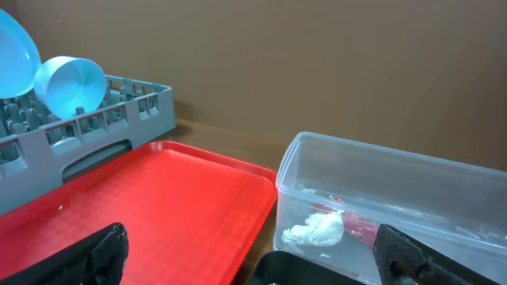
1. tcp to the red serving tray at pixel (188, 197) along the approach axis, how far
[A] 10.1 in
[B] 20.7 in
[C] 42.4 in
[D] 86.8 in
[A]
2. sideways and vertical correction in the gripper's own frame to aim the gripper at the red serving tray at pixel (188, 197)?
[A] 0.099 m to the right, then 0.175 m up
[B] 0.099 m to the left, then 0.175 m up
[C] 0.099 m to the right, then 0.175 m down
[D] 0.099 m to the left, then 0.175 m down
[D]
